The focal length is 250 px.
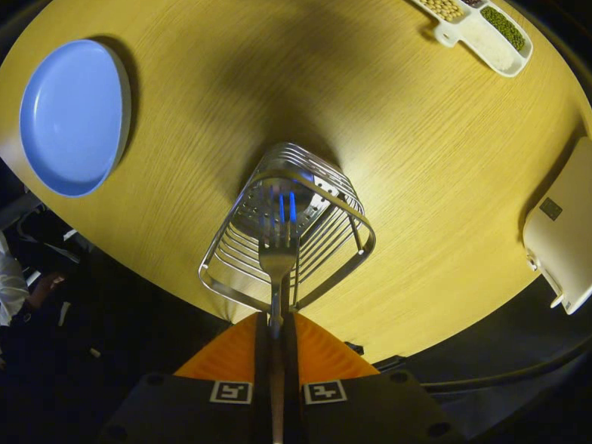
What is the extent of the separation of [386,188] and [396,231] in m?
0.058

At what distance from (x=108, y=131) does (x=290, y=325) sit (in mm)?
266

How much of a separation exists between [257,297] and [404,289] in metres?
0.195

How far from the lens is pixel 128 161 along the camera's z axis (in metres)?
0.214

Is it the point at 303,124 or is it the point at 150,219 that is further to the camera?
the point at 150,219

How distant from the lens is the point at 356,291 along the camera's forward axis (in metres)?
0.300

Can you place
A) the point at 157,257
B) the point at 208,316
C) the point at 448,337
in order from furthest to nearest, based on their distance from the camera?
the point at 448,337, the point at 208,316, the point at 157,257

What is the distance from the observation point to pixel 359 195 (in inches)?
8.90

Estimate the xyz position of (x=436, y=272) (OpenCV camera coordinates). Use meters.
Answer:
(0.183, 0.074, 0.279)

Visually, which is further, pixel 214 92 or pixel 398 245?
pixel 398 245

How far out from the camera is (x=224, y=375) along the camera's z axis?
7.4 centimetres

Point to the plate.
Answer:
(75, 117)

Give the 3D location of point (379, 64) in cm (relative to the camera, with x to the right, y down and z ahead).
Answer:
(7.2, -14.9, 15.7)

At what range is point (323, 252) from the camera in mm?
256

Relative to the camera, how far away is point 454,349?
40.2 centimetres

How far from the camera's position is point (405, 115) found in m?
0.181

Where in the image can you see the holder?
[328, 195]

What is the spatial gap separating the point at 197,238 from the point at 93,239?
0.646ft

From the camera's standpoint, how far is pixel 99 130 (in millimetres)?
186
